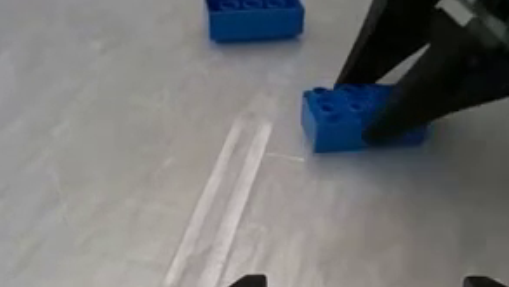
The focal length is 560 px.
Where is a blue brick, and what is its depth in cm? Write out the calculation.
Position in the image: (254, 13)
Opposite edges: (208, 17), (302, 12)
Span in the image = sqrt((302 - 208)^2 + (17 - 12)^2) = 94 px
Actual span: about 6.3 cm
Distance from the camera = focal length * actual span / span in the image = 560 * 6.3 / 94 = 37.5 cm
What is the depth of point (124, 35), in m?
0.382
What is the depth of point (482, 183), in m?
0.298
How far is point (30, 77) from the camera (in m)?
0.341
